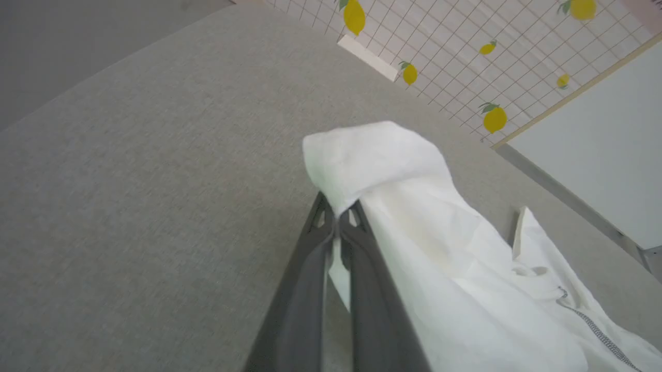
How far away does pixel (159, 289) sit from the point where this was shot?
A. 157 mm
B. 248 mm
A
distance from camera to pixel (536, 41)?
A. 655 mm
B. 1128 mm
A
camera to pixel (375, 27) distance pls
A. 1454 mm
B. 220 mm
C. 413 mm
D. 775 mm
D
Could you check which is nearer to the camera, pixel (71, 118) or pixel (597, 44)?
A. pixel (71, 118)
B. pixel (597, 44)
A
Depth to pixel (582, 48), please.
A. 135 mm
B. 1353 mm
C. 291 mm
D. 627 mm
D
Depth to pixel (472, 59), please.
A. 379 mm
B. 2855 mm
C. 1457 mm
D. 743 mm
D
